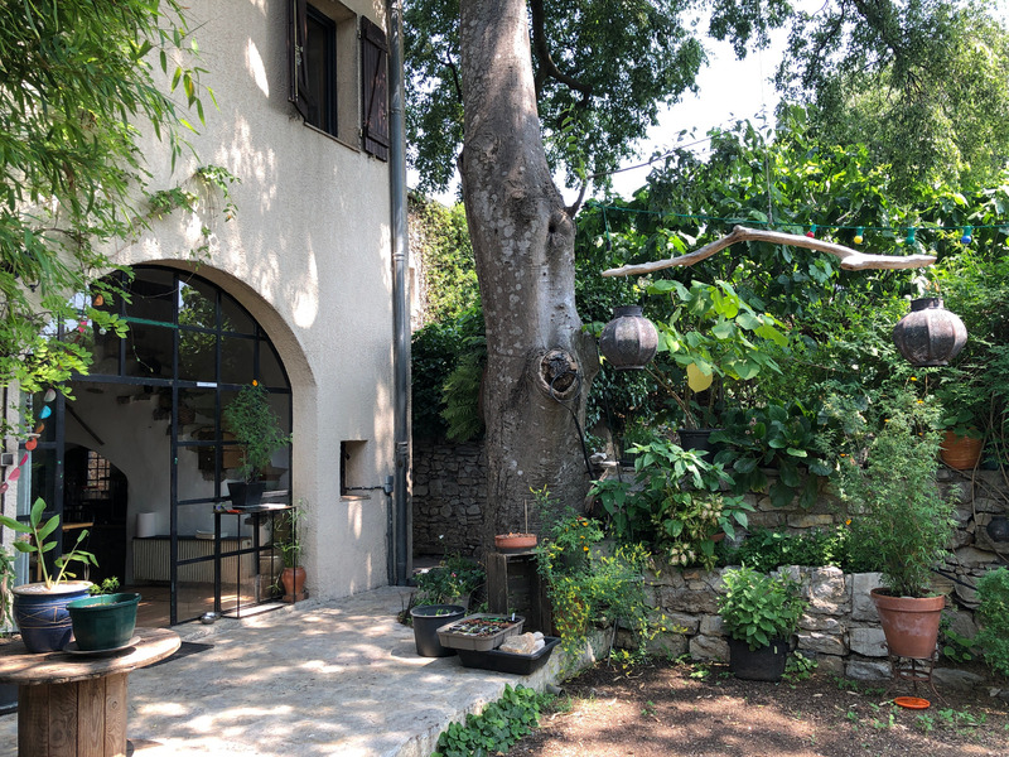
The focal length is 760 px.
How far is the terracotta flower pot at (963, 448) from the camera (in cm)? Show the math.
Endpoints: (940, 445), (980, 455)
Actual span ~ 29.2 cm
Apparent span = sqrt((980 - 940)**2 + (455 - 445)**2) = 41 px
Depth = focal length * actual span / apparent span = 760 * 29.2 / 41 = 541.3 cm
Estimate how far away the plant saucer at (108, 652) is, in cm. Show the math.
Endpoints: (63, 649), (139, 643)
Actual span ~ 29.8 cm
Apparent span = sqrt((139 - 63)**2 + (649 - 643)**2) = 76 px
Depth = focal length * actual span / apparent span = 760 * 29.8 / 76 = 298.0 cm
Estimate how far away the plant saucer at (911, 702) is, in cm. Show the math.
Endpoints: (893, 700), (930, 704)
Actual span ~ 22.2 cm
Apparent span = sqrt((930 - 893)**2 + (704 - 700)**2) = 37 px
Depth = focal length * actual span / apparent span = 760 * 22.2 / 37 = 456.0 cm
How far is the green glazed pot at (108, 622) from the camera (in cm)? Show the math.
Endpoints: (66, 608), (137, 608)
Actual span ~ 27.6 cm
Apparent span = 137 - 66 = 71 px
Depth = focal length * actual span / apparent span = 760 * 27.6 / 71 = 295.4 cm
